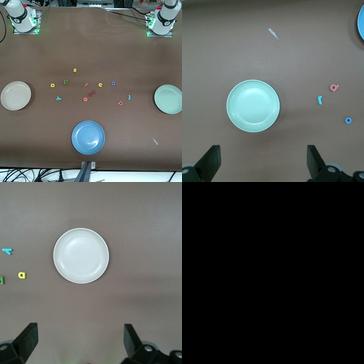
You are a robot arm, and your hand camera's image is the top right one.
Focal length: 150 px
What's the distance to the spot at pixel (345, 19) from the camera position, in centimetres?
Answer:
Close to 56.1 centimetres.
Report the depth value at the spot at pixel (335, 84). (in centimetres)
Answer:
The spot at pixel (335, 84) sits about 57.0 centimetres away.
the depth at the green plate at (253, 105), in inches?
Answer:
The camera is 22.2 inches from the green plate at (253, 105).
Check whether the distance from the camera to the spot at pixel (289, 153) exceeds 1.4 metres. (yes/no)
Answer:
No
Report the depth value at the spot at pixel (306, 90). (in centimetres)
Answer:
Close to 57.0 centimetres.
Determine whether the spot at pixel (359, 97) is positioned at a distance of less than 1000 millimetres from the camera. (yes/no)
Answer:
Yes
